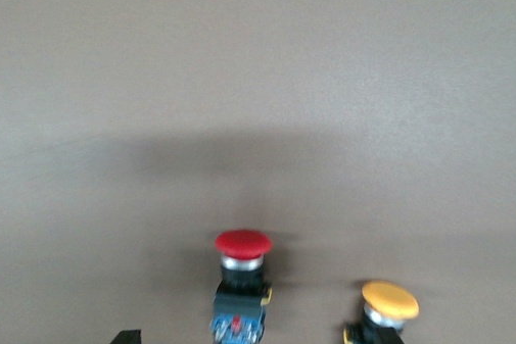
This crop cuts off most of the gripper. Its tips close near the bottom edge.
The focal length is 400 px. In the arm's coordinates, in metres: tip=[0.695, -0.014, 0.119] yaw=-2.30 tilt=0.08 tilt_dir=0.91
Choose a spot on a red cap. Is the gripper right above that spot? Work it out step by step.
Red cap: pixel (244, 245)
Spot straight below the gripper: (281, 253)
Offset right in the image ≈ -0.022 m
Offset up in the image ≈ 0.013 m
Image right, in the arm's axes = (cos(yaw), sin(yaw)) = (cos(-2.30), sin(-2.30)) = (-0.666, -0.746)
Image up, in the arm's axes = (-sin(yaw), cos(yaw)) = (0.746, -0.666)
Move = offset right * image right + offset up * image up = -0.022 * (-0.666, -0.746) + 0.013 * (0.746, -0.666) = (0.024, 0.008) m
Goal = tip + move = (0.695, -0.014) + (0.024, 0.008) = (0.719, -0.006) m
Length of the move = sqrt(0.024^2 + 0.008^2) = 0.025 m
Lined up (within 0.02 m)? 0.025 >= 0.02, so no
